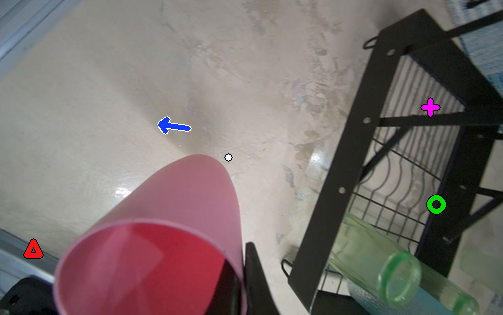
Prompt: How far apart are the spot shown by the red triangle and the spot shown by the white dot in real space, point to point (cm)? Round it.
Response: Roughly 24 centimeters in a straight line.

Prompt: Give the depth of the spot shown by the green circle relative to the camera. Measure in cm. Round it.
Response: I'd estimate 35 centimeters.

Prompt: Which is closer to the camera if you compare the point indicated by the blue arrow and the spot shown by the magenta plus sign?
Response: It looks like the point indicated by the blue arrow is nearer.

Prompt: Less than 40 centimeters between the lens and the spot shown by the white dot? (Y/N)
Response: Y

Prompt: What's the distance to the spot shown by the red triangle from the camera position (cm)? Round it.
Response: 19 centimeters or so.

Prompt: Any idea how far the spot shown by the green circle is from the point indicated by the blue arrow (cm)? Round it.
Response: It's about 52 centimeters.

